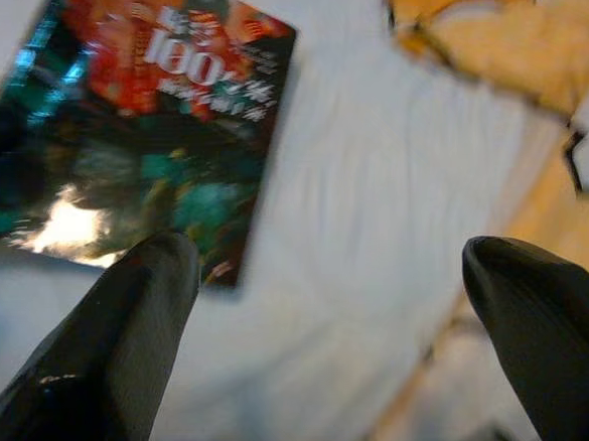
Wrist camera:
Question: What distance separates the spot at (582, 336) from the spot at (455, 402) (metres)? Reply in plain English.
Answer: ~0.168 meters

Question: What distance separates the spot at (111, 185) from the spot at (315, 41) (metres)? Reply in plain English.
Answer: ~0.208 meters

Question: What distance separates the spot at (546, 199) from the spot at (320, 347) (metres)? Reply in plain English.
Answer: ~0.162 meters

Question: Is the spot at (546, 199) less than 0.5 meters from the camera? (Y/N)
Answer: Y

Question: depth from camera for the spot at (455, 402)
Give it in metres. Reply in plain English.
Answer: Somewhere near 0.209 meters.

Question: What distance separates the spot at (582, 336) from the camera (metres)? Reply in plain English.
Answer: About 0.063 meters.

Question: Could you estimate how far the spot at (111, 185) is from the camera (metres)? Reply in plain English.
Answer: Roughly 0.219 meters from the viewpoint.

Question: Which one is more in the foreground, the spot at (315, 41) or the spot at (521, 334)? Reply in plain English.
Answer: It looks like the spot at (521, 334) is nearer.

